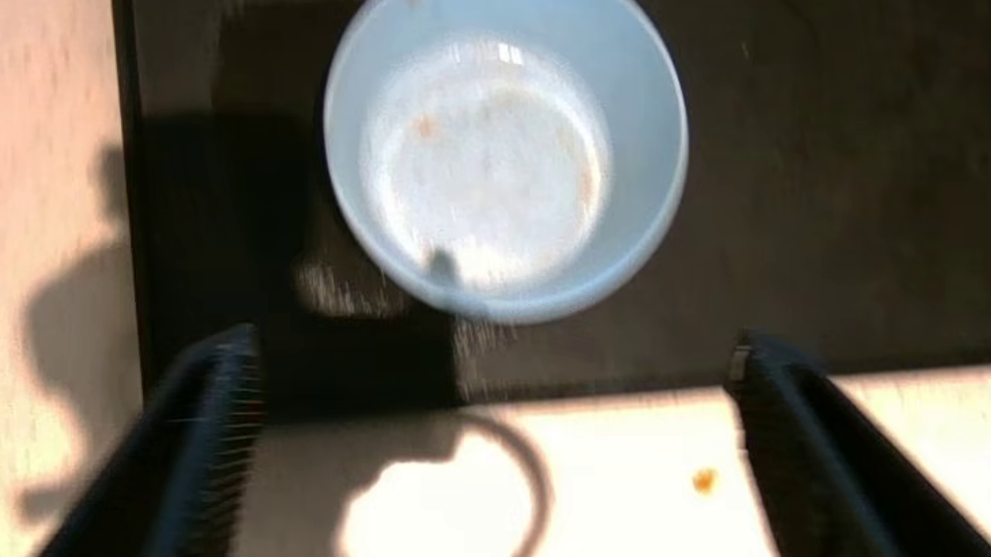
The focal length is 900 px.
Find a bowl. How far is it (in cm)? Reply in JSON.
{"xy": [502, 91], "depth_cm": 33.7}
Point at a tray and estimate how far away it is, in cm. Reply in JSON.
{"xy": [847, 12], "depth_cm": 36.1}
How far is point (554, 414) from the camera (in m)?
0.356
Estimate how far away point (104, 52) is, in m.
0.328
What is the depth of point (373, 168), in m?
0.331
